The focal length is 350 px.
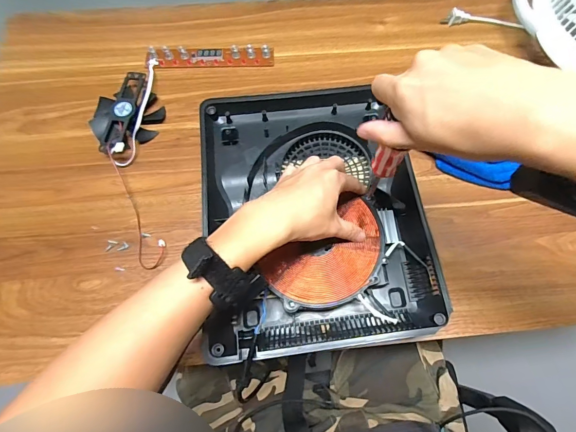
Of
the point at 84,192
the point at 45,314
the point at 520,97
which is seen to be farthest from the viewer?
the point at 84,192

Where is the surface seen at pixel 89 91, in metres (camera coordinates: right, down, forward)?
(-0.319, -0.202, 0.596)

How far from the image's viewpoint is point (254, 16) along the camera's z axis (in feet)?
2.09

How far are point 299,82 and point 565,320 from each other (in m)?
0.51

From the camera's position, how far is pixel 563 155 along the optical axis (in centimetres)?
18.1

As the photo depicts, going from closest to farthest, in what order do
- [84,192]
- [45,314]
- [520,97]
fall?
1. [520,97]
2. [45,314]
3. [84,192]

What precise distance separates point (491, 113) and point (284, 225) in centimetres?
18.4

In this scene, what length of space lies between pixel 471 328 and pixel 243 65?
519 mm

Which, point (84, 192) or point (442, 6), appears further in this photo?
point (442, 6)

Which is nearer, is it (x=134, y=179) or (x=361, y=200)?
(x=361, y=200)

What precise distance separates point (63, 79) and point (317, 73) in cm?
40.8

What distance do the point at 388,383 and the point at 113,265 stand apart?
1.474 ft

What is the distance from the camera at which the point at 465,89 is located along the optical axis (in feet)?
0.67

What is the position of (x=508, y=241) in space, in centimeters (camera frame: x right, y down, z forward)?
(30.3, 3.5, 45.6)

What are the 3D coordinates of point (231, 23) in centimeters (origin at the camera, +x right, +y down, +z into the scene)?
(-9.8, -34.5, 63.6)

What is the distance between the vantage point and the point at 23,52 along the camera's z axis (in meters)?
0.59

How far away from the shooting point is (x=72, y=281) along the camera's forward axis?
1.531 feet

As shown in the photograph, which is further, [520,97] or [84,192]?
[84,192]

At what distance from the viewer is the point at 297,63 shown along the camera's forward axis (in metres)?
0.59

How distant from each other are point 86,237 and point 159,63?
300 millimetres

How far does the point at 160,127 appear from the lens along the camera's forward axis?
546mm

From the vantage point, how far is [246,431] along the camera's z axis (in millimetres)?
547

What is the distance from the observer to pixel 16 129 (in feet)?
1.86
